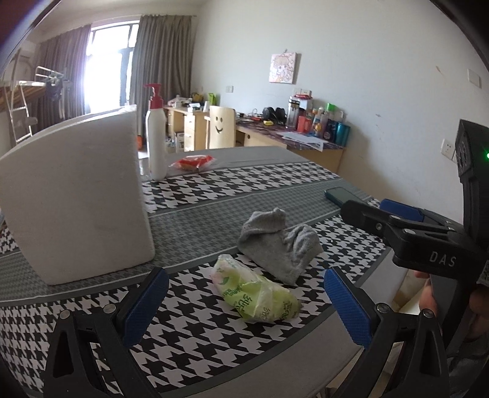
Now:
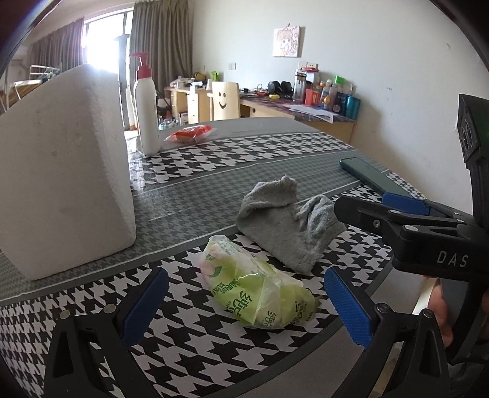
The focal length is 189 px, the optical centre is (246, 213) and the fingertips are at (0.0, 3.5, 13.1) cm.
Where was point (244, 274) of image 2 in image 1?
[246, 282]
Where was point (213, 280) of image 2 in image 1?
[222, 287]
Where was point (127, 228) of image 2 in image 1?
[150, 246]
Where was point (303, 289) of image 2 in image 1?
[290, 294]
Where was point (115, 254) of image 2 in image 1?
[136, 266]
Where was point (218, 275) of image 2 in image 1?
[226, 283]
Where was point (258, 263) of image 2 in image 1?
[256, 275]
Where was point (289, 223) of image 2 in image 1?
[279, 245]
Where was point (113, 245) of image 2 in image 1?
[135, 259]
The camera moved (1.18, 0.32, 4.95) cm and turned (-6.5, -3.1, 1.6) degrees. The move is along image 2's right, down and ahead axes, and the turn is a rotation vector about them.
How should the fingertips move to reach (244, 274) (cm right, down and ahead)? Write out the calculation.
Same point in image 1: (246, 282)
Lens distortion: too large to triangulate
Depth ≈ 12.1 cm
Right of the camera = (x - centre x) * depth / focal length = (244 - 246) * 12.1 / 189 = -0.1 cm
Down from the camera = (y - centre y) * depth / focal length = (274 - 213) * 12.1 / 189 = 3.9 cm
From the fingertips = (right, down, depth) - fingertips = (-0.1, 3.9, 12.1) - (0.0, 3.5, 13.1) = (-0.1, 0.4, -1.0) cm
Would closing now pinch that exact spot? yes
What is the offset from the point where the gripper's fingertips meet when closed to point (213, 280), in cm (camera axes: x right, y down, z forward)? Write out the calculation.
Same point in image 1: (222, 287)
Lens distortion: small
Corrected for the turn = (222, 287) rotated by (6.5, 3.1, -1.6) degrees = (235, 263)
Shift in x = 235 - 213 = 22 px
Pixels from centre = 235 - 246 = -11 px
Depth = (focal length * move right - pixels from centre * move ahead) / shift = (189 * 1.18 - (-11) * 4.95) / 22 = (223.02 - (-54.45)) / 22 = 277.47 / 22 = 12.6 cm
Right of the camera ≈ -2.3 cm
Down from the camera ≈ 4.7 cm
From the fingertips = (right, down, depth) - fingertips = (-2.3, 4.7, 12.6) - (0.0, 3.5, 13.1) = (-2.3, 1.2, -0.5) cm
Would closing now pinch that exact spot? maybe
